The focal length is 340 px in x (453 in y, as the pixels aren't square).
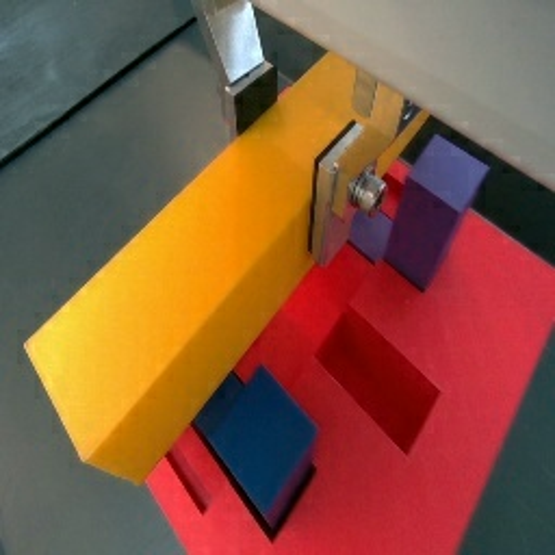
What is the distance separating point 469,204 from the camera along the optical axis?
0.576 ft

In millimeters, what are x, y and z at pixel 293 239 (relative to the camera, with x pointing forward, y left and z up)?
(122, -8, 10)

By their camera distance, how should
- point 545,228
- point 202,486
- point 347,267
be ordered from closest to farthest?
1. point 202,486
2. point 347,267
3. point 545,228

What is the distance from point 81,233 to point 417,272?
289 millimetres

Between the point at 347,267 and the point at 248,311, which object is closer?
the point at 248,311

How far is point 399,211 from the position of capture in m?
0.19

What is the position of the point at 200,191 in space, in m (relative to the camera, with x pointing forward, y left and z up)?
(0.122, 0.025, 0.023)

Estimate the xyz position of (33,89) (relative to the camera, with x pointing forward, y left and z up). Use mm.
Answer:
(366, 260, 154)

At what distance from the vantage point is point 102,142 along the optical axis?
363 mm

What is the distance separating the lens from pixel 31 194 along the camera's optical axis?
338mm

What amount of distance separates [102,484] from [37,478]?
47 mm

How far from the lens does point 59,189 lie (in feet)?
1.11

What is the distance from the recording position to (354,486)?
0.17 meters

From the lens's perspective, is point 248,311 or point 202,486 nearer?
point 248,311

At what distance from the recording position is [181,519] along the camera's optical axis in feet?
0.54

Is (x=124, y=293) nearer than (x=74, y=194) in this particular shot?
Yes

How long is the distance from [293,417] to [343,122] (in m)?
0.09

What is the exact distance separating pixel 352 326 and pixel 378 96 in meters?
0.14

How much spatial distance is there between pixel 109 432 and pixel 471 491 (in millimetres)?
164

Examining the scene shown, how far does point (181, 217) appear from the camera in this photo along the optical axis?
117mm

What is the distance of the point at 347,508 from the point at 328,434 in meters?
0.03

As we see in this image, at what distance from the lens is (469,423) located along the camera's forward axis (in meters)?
0.17

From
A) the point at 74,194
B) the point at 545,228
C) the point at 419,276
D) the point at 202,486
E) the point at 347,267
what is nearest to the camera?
the point at 202,486
